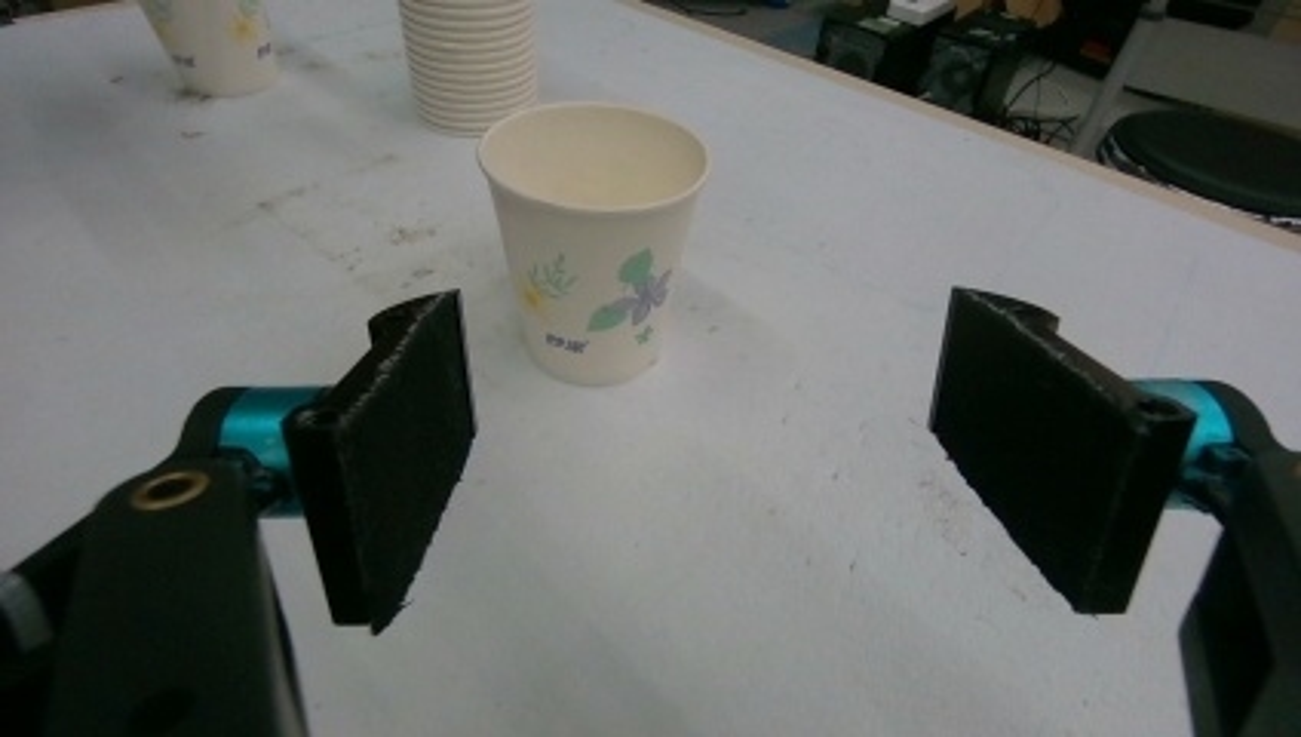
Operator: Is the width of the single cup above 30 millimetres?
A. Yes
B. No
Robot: A
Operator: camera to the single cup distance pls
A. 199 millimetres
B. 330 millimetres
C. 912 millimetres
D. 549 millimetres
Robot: A
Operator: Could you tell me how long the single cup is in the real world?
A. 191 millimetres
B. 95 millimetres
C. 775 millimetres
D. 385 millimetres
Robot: B
